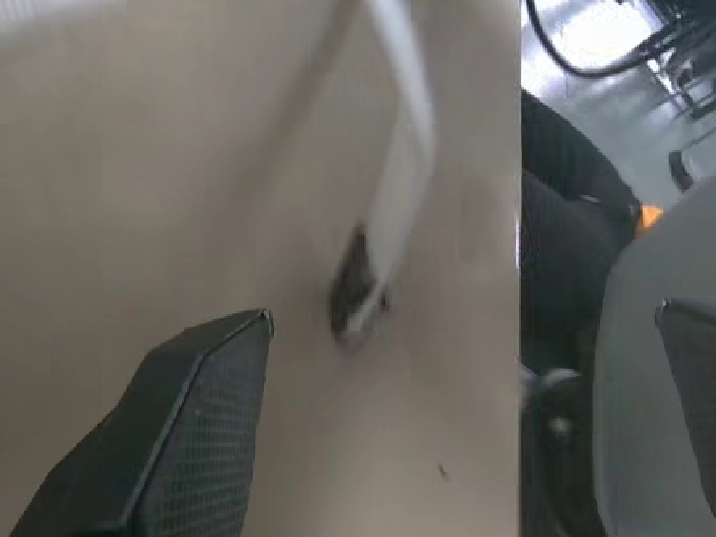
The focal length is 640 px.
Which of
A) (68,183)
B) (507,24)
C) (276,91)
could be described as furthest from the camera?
(507,24)

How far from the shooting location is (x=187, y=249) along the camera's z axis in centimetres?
13.2

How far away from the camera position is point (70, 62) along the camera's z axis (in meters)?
0.134

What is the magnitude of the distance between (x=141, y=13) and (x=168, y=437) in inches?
4.65

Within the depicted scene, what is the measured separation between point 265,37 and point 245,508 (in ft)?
0.430

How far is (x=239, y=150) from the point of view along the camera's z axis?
0.502 feet

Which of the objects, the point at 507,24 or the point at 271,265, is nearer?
the point at 271,265

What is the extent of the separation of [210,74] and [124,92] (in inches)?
0.98

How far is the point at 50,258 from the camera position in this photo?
11.3 cm

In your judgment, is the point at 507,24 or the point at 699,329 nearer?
the point at 699,329

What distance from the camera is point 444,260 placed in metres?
0.187

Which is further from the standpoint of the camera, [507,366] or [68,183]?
[507,366]

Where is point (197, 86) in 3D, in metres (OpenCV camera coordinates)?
(-0.037, -0.042, 0.154)

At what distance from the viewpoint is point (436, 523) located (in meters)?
0.145

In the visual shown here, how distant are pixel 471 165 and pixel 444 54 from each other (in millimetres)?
51

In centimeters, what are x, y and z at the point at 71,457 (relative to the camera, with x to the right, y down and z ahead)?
(-2.9, 1.9, 6.7)

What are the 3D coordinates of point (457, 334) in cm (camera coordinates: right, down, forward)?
(2.8, 1.8, 17.7)

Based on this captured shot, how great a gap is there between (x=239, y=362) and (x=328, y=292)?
62 mm

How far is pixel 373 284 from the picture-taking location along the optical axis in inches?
6.38

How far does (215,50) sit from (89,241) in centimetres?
6.6

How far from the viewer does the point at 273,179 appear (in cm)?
15.6

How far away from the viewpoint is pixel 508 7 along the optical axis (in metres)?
0.314

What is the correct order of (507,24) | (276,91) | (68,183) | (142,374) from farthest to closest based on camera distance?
1. (507,24)
2. (276,91)
3. (68,183)
4. (142,374)
